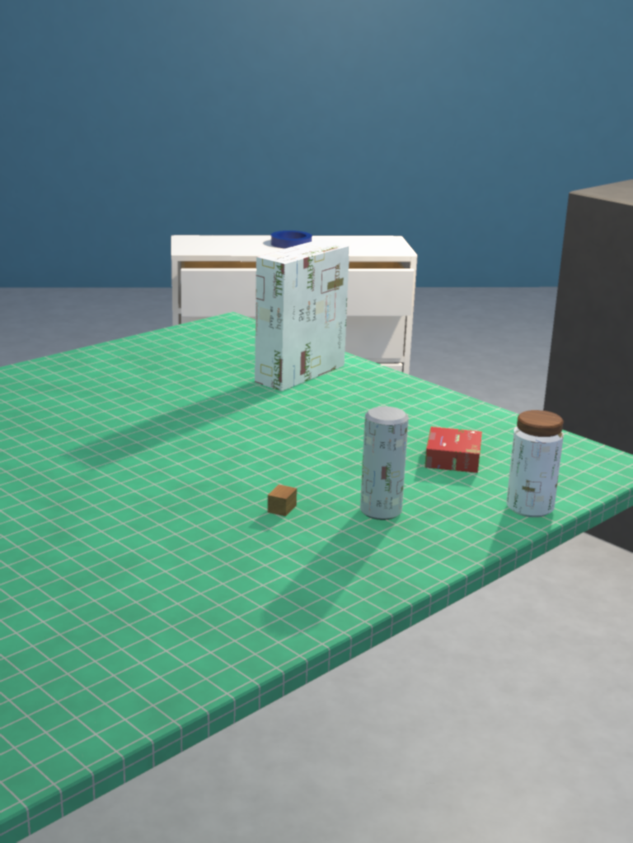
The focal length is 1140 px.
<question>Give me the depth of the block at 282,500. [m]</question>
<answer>1.40 meters from the camera.</answer>
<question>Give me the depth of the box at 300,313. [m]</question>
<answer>1.79 meters from the camera.</answer>
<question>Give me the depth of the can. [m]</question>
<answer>1.37 meters from the camera.</answer>
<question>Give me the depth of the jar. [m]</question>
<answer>1.39 meters from the camera.</answer>
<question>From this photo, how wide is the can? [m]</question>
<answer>Best guess: 0.05 meters.</answer>
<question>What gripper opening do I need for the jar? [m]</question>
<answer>Somewhere near 0.06 meters.</answer>
